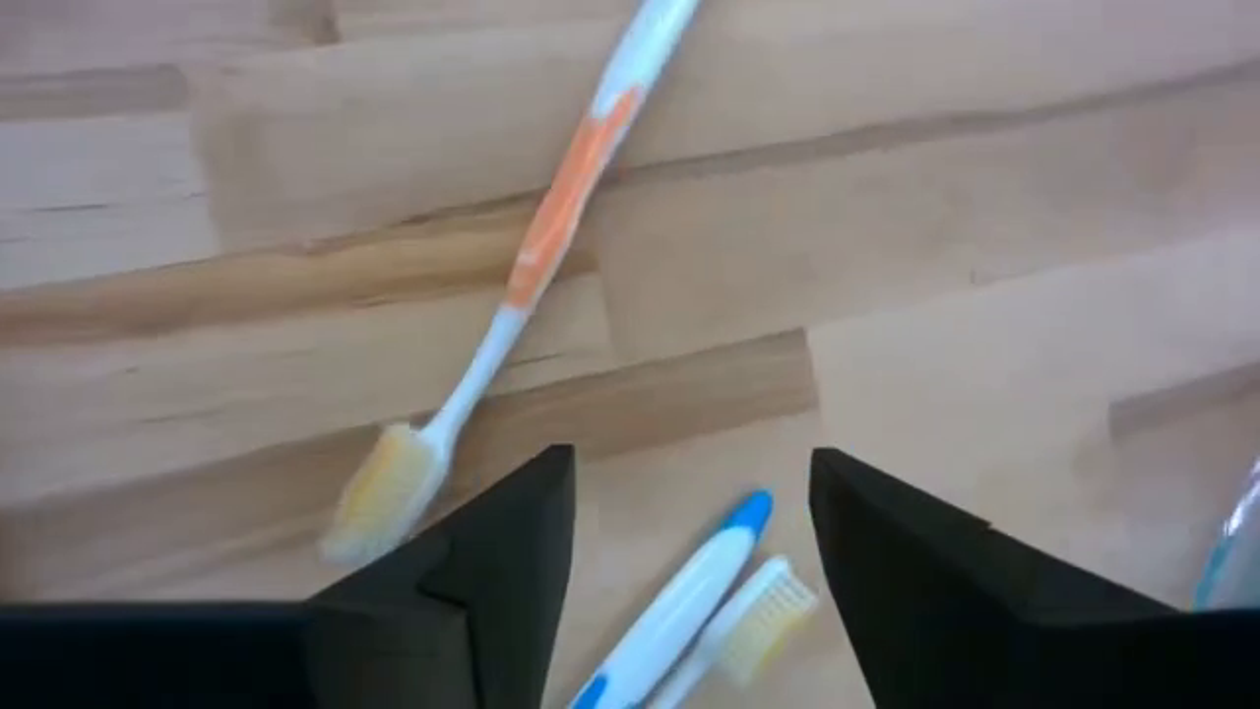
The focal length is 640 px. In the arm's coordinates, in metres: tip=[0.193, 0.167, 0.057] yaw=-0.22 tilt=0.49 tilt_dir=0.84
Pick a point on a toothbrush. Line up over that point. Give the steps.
Toothbrush: pixel (662, 631)
Going straight down, the gripper lands at: (622, 451)
Error right in the picture ≈ 0.009 m
Error up in the picture ≈ -0.043 m
Picture right, in the arm's axes = (cos(yaw), sin(yaw)) = (cos(-0.22), sin(-0.22)) = (0.976, -0.218)
Picture up, in the arm's axes = (-sin(yaw), cos(yaw)) = (0.218, 0.976)
Move = error right × picture right + error up × picture up = 0.009 × (0.976, -0.218) + (-0.043) × (0.218, 0.976) = (-0.001, -0.044) m
New position = tip + move = (0.193, 0.167) + (-0.001, -0.044) = (0.192, 0.123) m
Length of the move = √((-0.001)² + (-0.044)²) = 0.044 m
Lined up to begin with (within 0.02 m)? 0.044 ≥ 0.02, so no
